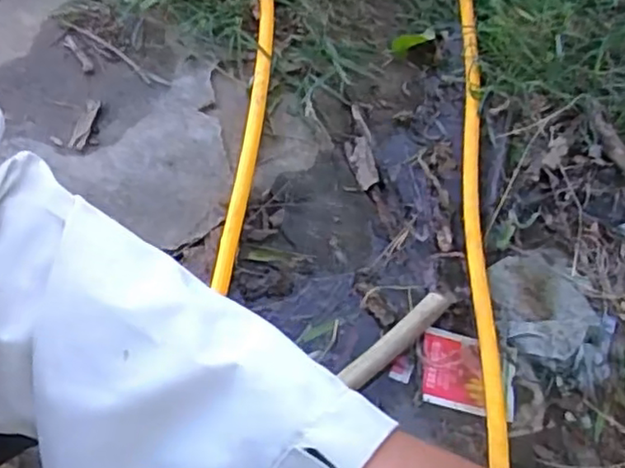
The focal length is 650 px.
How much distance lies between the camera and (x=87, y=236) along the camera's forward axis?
1.011 feet

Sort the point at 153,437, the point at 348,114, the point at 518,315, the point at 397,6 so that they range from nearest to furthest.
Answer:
the point at 153,437
the point at 518,315
the point at 348,114
the point at 397,6

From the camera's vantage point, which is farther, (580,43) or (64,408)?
(580,43)

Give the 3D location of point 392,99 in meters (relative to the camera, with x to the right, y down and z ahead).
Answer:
(0.119, -0.199, 0.963)

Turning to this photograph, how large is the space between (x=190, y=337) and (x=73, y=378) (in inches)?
1.97

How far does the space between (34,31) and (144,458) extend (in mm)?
903

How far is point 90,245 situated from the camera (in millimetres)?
303

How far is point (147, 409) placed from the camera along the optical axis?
0.264 m

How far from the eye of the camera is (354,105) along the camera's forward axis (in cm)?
92.7

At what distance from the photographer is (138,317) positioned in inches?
10.91

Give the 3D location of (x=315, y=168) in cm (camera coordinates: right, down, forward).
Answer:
(0.4, -8.8, 87.2)

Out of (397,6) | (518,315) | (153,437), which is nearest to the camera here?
(153,437)

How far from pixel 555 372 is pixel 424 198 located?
0.276m

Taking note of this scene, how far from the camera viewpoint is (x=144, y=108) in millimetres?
902

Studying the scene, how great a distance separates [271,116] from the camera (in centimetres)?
89.6

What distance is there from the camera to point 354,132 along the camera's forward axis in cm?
90.6

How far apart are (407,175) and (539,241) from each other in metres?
0.196

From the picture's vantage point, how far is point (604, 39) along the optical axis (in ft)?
3.359

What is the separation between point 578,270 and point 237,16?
0.595 metres

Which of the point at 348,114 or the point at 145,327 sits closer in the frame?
the point at 145,327

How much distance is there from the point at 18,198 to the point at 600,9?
102.5 centimetres

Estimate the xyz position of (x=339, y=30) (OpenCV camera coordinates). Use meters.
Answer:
(0.041, -0.309, 0.990)

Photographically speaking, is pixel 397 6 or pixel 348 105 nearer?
pixel 348 105
